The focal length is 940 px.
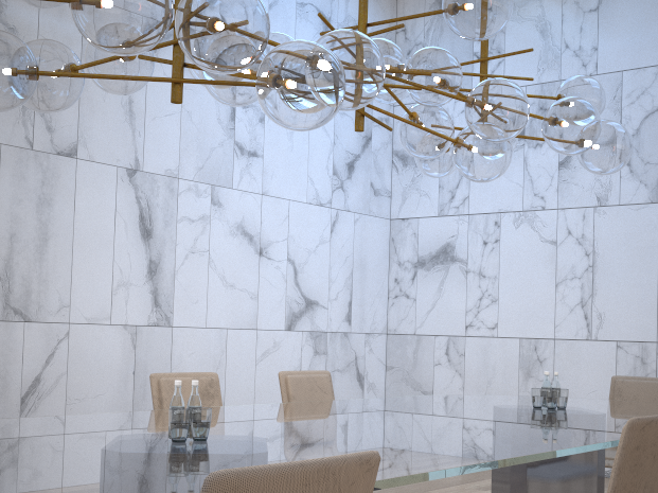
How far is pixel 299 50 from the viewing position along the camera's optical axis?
2.90 metres

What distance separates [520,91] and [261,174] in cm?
490

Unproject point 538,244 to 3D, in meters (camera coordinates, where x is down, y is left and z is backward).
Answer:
(-0.02, -2.04, -9.09)

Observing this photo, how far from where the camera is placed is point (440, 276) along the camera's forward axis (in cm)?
979

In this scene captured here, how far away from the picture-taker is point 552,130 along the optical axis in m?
4.48

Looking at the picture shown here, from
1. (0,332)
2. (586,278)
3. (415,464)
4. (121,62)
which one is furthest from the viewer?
(586,278)

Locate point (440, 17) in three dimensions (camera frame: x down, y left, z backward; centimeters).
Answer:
(-243, -119, -1010)

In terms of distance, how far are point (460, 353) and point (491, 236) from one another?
1230mm

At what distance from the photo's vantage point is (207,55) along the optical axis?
2.79 metres

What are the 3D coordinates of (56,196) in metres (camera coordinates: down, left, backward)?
(-0.37, 2.02, -7.10)

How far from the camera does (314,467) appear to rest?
5.84 ft

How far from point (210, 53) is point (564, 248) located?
667 cm

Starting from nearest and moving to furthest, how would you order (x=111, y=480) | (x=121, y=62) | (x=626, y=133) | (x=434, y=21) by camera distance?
(x=111, y=480)
(x=121, y=62)
(x=626, y=133)
(x=434, y=21)

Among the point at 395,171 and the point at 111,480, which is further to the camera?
the point at 395,171

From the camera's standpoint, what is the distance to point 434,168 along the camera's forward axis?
18.2ft

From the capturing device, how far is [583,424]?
448 centimetres

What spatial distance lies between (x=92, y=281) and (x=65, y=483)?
507 cm

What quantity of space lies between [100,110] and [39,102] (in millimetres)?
3880

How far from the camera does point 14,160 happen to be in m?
6.85

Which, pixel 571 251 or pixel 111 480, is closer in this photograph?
pixel 111 480

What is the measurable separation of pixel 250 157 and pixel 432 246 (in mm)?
2326

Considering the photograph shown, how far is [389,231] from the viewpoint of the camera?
1026cm
